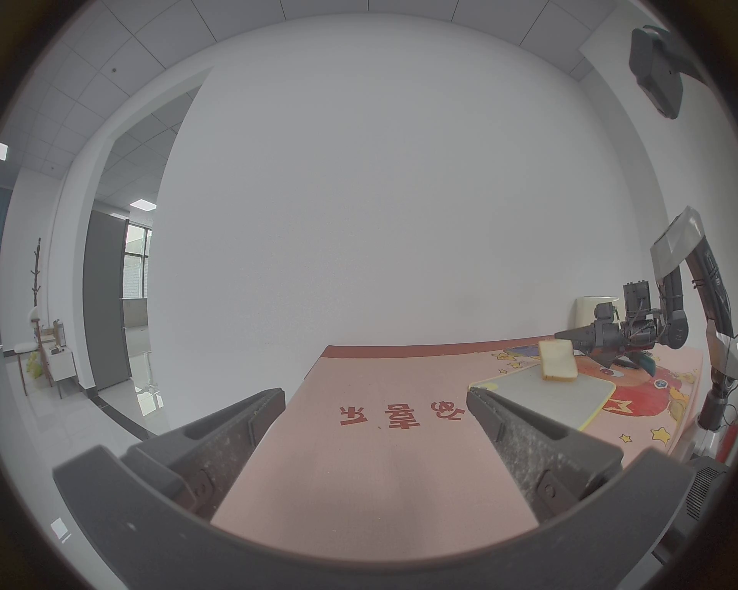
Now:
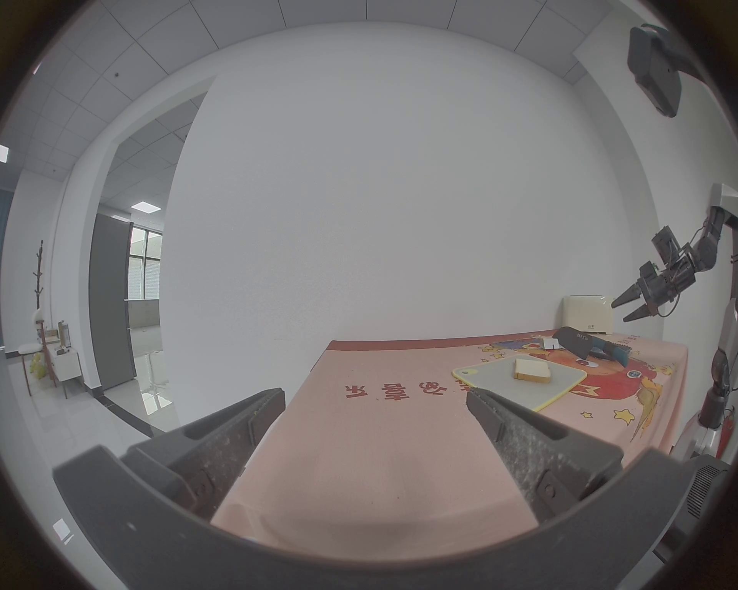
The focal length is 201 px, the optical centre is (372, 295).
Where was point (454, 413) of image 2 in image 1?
[476, 445]
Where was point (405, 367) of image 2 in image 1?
[412, 379]
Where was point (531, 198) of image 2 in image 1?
[543, 192]
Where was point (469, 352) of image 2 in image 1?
[483, 359]
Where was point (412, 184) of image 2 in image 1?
[418, 173]
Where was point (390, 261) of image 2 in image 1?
[394, 257]
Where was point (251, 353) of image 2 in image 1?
[241, 357]
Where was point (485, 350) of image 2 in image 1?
[499, 357]
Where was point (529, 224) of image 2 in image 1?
[541, 219]
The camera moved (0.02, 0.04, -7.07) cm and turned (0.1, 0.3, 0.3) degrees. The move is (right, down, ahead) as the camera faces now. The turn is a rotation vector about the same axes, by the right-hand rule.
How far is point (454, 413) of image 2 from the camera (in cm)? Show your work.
Same point in image 1: (476, 445)
Lens distortion: too large to triangulate
Estimated depth ≈ 24.7 cm
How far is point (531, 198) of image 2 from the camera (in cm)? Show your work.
Same point in image 1: (543, 192)
Lens distortion: too large to triangulate
Estimated depth ≈ 69.7 cm
